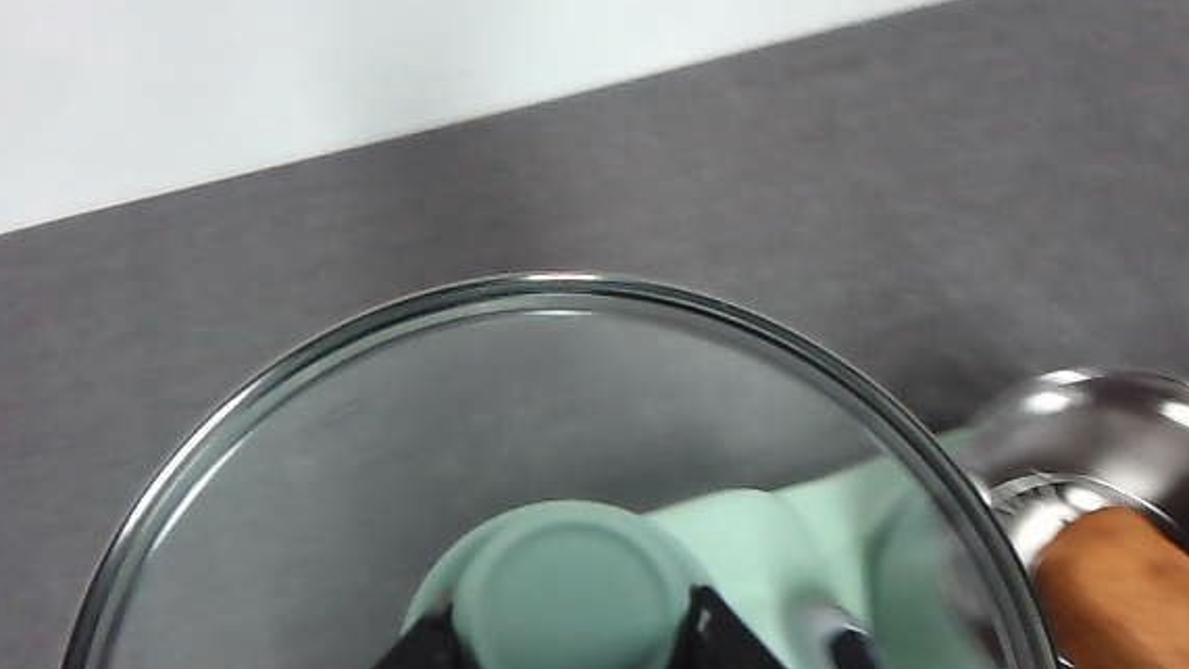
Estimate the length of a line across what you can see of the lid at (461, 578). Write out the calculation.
Physical span ≈ 15.2 cm
Opposite edges: (93, 581), (1023, 575)
Span in pixels = √((1023 - 93)² + (581 - 575)²) = 930 px
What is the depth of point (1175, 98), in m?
0.625
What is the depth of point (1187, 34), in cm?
65.2
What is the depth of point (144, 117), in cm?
53.0
